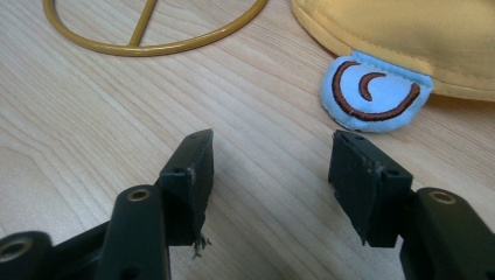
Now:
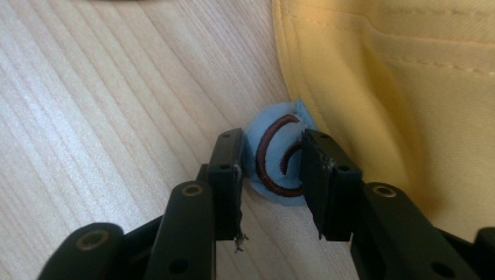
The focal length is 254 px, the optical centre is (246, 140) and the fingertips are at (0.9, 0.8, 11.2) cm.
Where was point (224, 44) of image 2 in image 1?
[280, 48]
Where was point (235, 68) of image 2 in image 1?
[294, 58]
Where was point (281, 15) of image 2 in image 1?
[306, 12]
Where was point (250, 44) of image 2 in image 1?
[298, 42]
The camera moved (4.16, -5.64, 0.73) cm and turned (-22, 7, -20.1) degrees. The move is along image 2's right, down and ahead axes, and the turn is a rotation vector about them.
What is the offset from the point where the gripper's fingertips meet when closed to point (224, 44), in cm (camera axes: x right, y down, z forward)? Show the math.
Match in image 1: (280, 48)
Lens distortion: small
With the camera's turn undone = (280, 48) rotated by (22, -7, 20.1) degrees = (309, -64)
Shift in y = -64 - 44 = -108 px
Pixels from centre = -64 - 140 = -204 px
Depth = (focal length * move down - pixels from centre * move ahead) / shift = (254 * (-5.64) - (-204) * 0.73) / (-108) = (-1432.56 - (-148.92)) / (-108) = -1283.64 / (-108) = 11.9 cm
Right of the camera = (x - centre x) * depth / focal length = (224 - 246) * 11.9 / 254 = -1.0 cm
Down from the camera = (y - centre y) * depth / focal length = (44 - 140) * 11.9 / 254 = -4.5 cm
Offset = (right, down, depth) - fingertips = (-1.0, -4.5, 11.9) - (0.9, 0.8, 11.2) = (-1.9, -5.3, 0.7) cm
Between the fingers? no
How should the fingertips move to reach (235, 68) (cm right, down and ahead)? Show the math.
Match in image 1: (294, 58)
Lens distortion: small
With the camera's turn undone = (294, 58) rotated by (22, -7, 20.1) degrees = (319, -43)
Shift in y = -43 - 68 = -111 px
Pixels from centre = -43 - 140 = -183 px
Depth = (focal length * move down - pixels from centre * move ahead) / shift = (254 * (-5.64) - (-183) * 0.73) / (-111) = (-1432.56 - (-133.59)) / (-111) = -1298.97 / (-111) = 11.7 cm
Right of the camera = (x - centre x) * depth / focal length = (235 - 246) * 11.7 / 254 = -0.5 cm
Down from the camera = (y - centre y) * depth / focal length = (68 - 140) * 11.7 / 254 = -3.3 cm
Offset = (right, down, depth) - fingertips = (-0.5, -3.3, 11.7) - (0.9, 0.8, 11.2) = (-1.4, -4.1, 0.5) cm
Between the fingers? no
